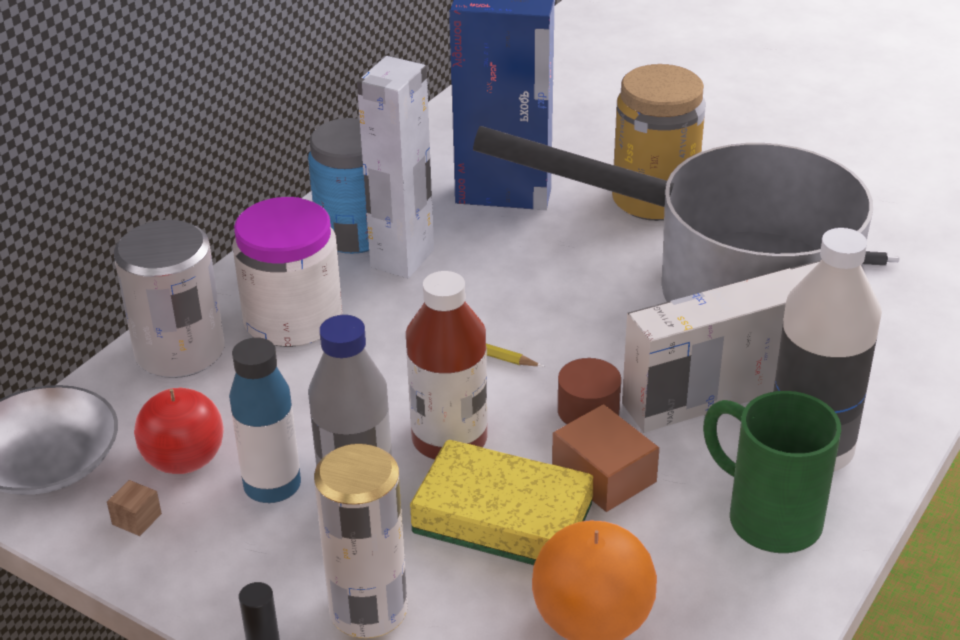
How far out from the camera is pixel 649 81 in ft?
4.35

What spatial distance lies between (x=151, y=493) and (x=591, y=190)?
1.796 ft

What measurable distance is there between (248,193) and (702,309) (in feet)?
1.93

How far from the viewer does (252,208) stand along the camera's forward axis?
1220mm

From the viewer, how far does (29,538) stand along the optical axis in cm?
107.0

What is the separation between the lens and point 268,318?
1214 millimetres

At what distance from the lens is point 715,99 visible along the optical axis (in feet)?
5.08

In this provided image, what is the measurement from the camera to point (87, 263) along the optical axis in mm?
1355

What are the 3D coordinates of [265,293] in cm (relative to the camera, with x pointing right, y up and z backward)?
(-17.3, 2.1, -119.9)

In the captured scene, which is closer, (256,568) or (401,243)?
(256,568)

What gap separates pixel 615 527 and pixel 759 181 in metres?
0.46

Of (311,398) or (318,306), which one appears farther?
(318,306)

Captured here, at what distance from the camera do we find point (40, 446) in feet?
3.74

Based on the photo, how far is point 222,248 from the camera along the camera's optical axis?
4.991ft

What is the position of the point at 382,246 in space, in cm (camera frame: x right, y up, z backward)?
(-8.5, 6.4, -130.1)

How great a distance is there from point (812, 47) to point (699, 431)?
2.132 feet

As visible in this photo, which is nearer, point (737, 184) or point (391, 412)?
point (391, 412)
